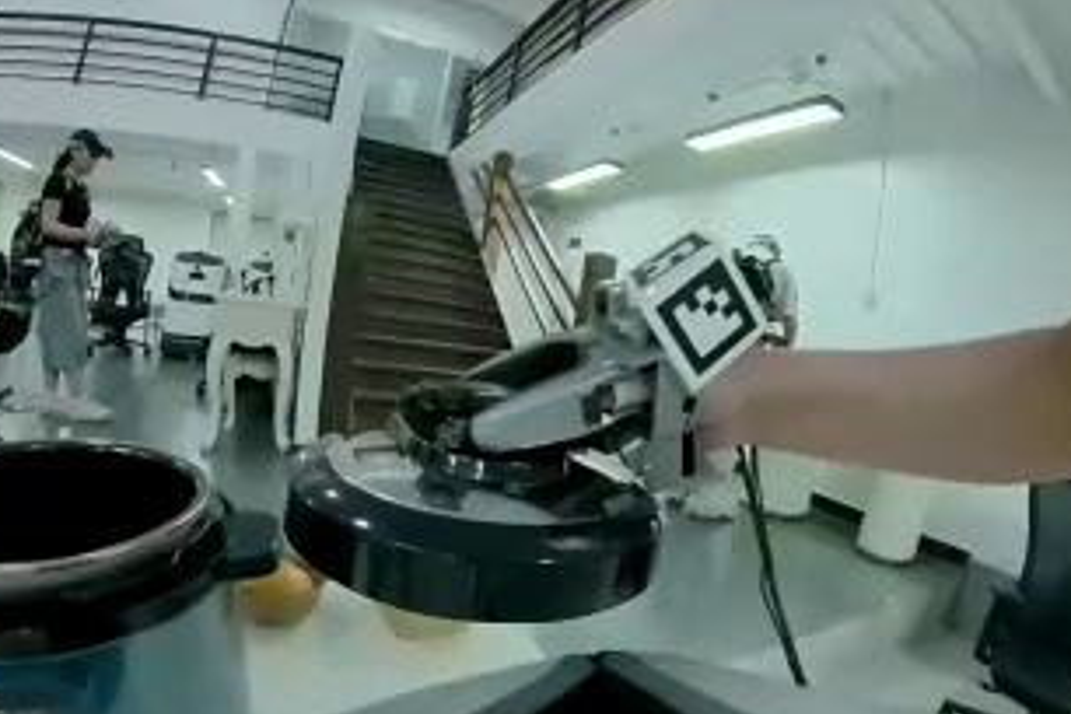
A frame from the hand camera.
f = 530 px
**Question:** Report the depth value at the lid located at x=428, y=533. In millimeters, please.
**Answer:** 246 mm

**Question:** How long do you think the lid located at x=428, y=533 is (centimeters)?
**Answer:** 20.1 cm

